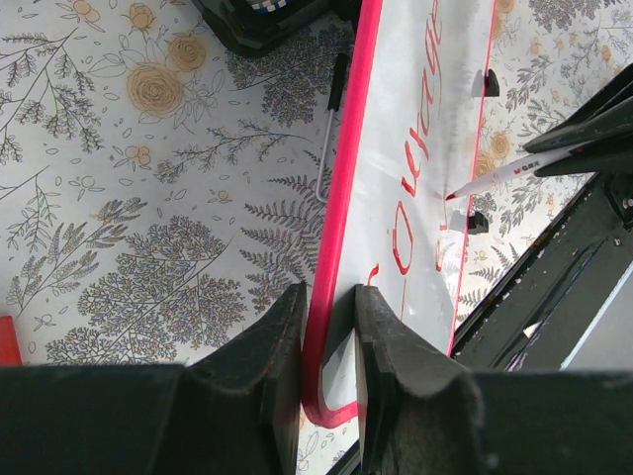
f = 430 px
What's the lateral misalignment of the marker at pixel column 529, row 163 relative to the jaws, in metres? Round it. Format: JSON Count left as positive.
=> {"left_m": -0.12}
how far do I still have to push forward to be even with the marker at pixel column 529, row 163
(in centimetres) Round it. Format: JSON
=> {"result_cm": 12}
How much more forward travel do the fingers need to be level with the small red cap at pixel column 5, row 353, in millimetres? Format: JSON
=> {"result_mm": 36}
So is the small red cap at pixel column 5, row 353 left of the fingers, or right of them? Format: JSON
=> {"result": "left"}
